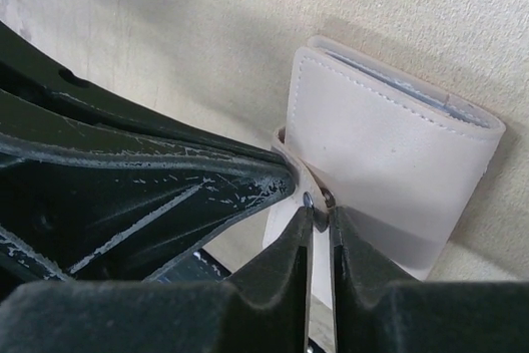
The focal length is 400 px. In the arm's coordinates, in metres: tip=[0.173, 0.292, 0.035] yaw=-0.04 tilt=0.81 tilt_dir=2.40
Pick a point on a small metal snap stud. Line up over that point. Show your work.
Small metal snap stud: pixel (308, 198)
Going straight down, the gripper lands at: (357, 192)
Error right in the picture ≈ -0.005 m
Error up in the picture ≈ 0.007 m
Picture right, in the arm's axes = (cos(yaw), sin(yaw)) = (cos(-0.04), sin(-0.04)) = (0.999, -0.040)
Picture up, in the arm's axes = (-sin(yaw), cos(yaw)) = (0.040, 0.999)
Move = error right × picture right + error up × picture up = -0.005 × (0.999, -0.040) + 0.007 × (0.040, 0.999) = (-0.005, 0.007) m
New position = tip + move = (0.173, 0.292) + (-0.005, 0.007) = (0.168, 0.299) m
Distance to move = √((-0.005)² + 0.007²) = 0.009 m
Lined up already (within 0.02 m)? 0.009 < 0.02, so yes
